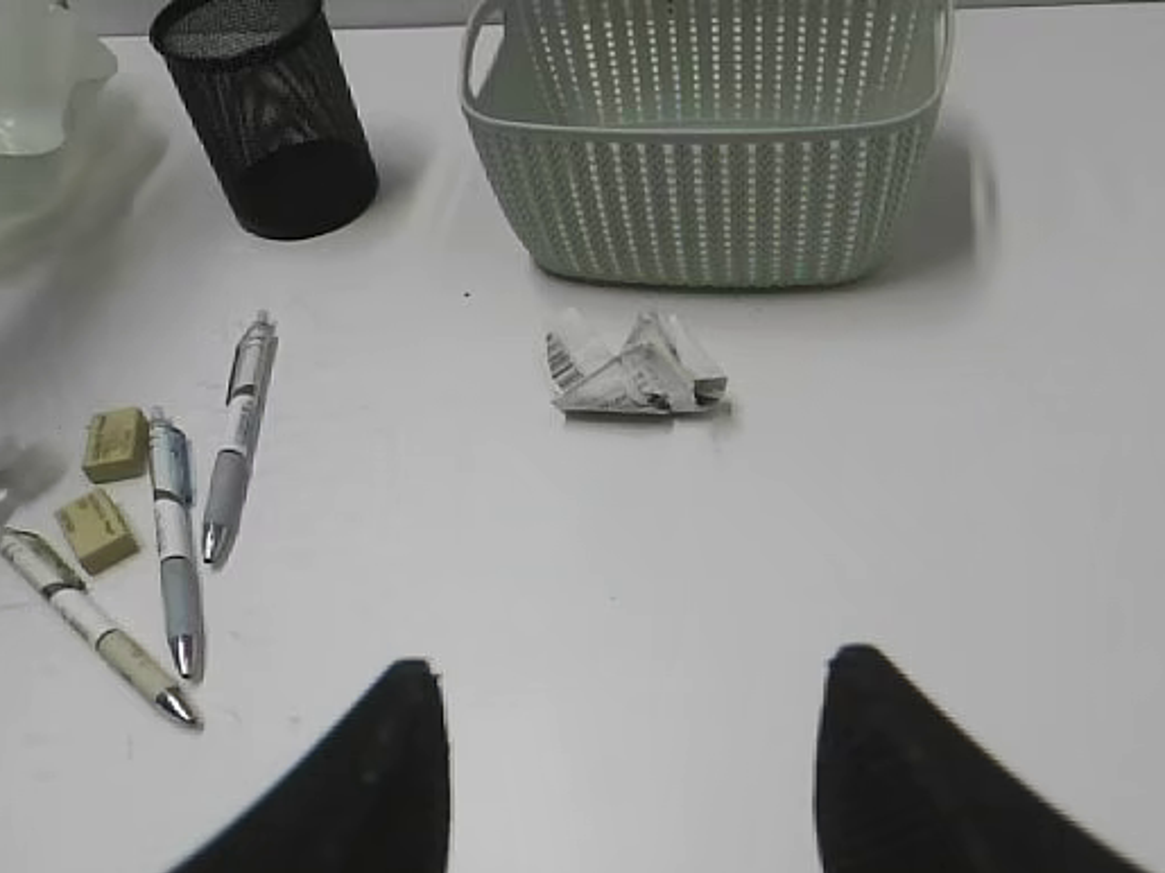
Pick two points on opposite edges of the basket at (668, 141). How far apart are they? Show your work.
Physical size: about 18.6 cm
Edge pixels: (476, 143), (926, 143)
Size in the image = 926 - 476 = 450 px
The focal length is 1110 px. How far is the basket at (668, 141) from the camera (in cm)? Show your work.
Distance from the camera = focal length * physical size / size in the image = 1110 * 18.6 / 450 = 45.9 cm
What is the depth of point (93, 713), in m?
0.402
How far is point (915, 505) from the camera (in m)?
0.423
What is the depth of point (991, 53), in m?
0.617
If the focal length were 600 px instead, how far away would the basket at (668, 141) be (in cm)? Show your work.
Distance from the camera = focal length * physical size / size in the image = 600 * 18.6 / 450 = 24.8 cm
